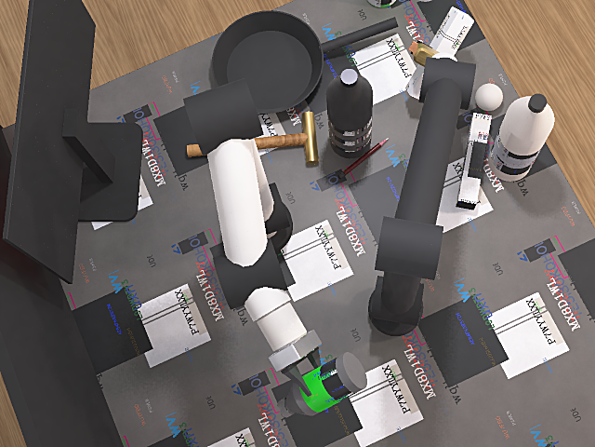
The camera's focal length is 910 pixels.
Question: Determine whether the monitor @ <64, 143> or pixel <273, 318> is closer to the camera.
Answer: pixel <273, 318>

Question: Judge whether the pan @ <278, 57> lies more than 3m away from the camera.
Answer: no

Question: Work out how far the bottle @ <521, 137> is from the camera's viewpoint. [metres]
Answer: 1.65

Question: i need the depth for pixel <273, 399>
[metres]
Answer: 1.79

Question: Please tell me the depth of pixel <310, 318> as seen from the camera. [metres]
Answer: 1.83

